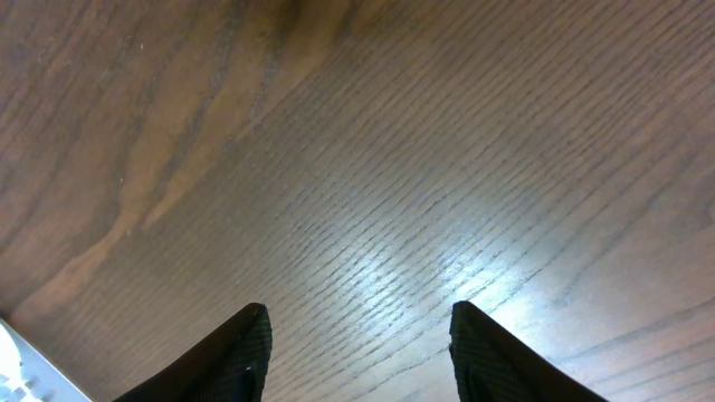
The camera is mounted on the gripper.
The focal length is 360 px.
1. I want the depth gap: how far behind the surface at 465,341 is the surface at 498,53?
3.1 in
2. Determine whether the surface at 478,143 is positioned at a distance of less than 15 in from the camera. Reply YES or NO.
YES
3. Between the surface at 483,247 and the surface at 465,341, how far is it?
4.6 in
